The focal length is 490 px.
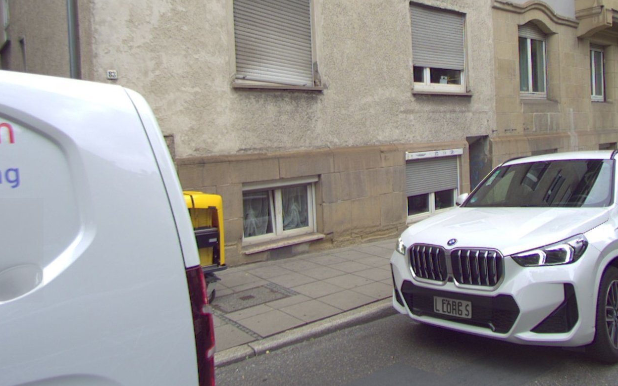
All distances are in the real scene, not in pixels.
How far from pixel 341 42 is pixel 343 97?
88cm

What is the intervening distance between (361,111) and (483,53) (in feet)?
13.1

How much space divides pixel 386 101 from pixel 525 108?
5.00 metres

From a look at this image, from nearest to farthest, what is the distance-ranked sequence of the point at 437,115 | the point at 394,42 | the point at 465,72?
the point at 394,42 < the point at 437,115 < the point at 465,72

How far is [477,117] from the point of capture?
34.4ft

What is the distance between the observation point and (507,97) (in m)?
11.2

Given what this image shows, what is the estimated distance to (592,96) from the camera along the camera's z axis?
14130mm

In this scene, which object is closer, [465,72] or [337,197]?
[337,197]

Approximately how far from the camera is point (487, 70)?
1065 centimetres

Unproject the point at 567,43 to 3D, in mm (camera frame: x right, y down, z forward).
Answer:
(7089, -3892, 12956)

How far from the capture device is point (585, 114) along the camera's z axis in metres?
13.8

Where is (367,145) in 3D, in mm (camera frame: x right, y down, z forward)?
(1040, -789, 8414)

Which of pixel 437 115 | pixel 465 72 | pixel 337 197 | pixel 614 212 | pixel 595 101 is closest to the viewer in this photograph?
pixel 614 212

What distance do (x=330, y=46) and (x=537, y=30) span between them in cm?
746

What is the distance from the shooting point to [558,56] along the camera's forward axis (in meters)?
12.8

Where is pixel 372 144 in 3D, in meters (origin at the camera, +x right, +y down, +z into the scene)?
(1.14, -0.82, 8.53)

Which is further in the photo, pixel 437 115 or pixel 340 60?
pixel 437 115

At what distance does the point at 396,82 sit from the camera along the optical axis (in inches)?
349

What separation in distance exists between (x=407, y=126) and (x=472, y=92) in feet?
7.13

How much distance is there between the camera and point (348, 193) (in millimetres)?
8123

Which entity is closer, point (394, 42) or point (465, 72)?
point (394, 42)

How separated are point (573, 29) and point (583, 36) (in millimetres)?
590

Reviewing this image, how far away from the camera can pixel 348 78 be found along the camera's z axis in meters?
8.13
